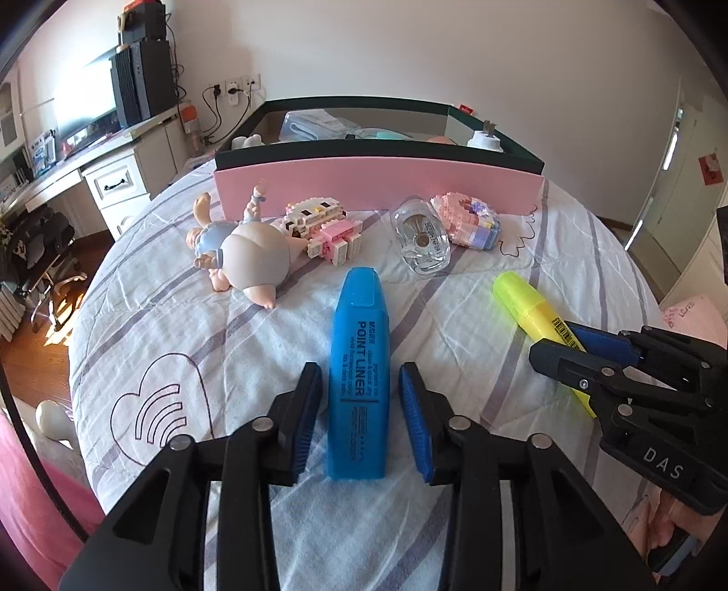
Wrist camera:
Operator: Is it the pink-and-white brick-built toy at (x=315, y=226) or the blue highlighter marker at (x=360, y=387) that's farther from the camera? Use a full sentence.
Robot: Of the two, the pink-and-white brick-built toy at (x=315, y=226) and the blue highlighter marker at (x=360, y=387), the farther is the pink-and-white brick-built toy.
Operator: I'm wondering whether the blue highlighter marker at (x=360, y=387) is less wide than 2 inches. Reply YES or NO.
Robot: YES
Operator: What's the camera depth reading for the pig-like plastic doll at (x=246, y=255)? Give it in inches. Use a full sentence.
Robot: The camera depth at the pig-like plastic doll at (x=246, y=255) is 5 inches.
